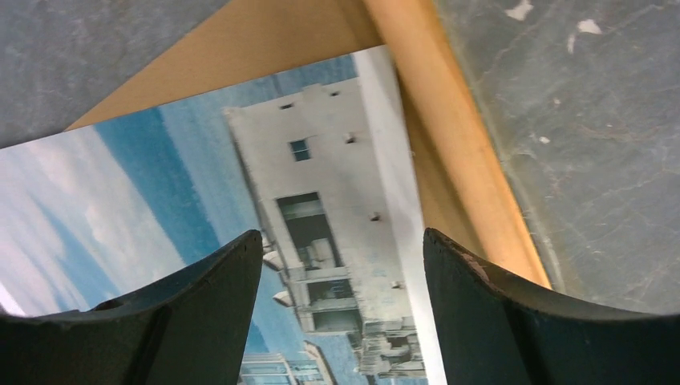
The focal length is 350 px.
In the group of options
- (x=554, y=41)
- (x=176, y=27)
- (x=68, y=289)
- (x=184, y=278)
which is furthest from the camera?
(x=68, y=289)

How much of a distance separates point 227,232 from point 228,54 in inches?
3.63

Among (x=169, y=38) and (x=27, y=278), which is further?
(x=27, y=278)

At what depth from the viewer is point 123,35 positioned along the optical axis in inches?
6.03

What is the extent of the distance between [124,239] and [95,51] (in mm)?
105

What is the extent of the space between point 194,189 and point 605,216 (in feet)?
0.64

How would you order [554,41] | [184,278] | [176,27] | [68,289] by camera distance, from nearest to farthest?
[184,278] < [554,41] < [176,27] < [68,289]

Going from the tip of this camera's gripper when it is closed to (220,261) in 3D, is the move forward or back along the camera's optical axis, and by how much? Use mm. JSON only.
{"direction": "back", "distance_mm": 46}

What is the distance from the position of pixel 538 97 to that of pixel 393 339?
0.15 metres

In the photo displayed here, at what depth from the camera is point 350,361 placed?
8.49 inches

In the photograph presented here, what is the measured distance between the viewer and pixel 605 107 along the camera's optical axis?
0.435ft

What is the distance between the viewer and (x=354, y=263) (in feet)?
0.60

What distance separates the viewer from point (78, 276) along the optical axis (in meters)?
0.23

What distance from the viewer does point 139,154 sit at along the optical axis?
0.584 feet

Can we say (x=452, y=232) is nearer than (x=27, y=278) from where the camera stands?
Yes

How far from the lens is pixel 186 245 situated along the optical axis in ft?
0.65

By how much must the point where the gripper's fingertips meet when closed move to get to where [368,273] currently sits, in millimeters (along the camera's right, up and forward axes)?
(14, -24, 35)

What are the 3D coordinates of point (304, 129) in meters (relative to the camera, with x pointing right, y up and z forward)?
(-0.019, 0.029, 0.157)

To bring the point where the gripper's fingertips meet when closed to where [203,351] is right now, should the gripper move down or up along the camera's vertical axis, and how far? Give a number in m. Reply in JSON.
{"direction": "down", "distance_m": 0.021}

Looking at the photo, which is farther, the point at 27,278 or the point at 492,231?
the point at 27,278

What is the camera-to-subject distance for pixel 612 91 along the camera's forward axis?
13.0 centimetres

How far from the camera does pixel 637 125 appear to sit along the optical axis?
0.438 ft

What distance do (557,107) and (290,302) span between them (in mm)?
166

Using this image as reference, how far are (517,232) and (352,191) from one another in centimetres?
7.9

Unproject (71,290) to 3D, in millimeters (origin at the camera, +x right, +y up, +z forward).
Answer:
(-187, -66, 234)

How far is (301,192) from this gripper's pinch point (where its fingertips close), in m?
0.04

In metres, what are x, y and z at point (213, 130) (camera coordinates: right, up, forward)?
(-0.063, 0.030, 0.165)
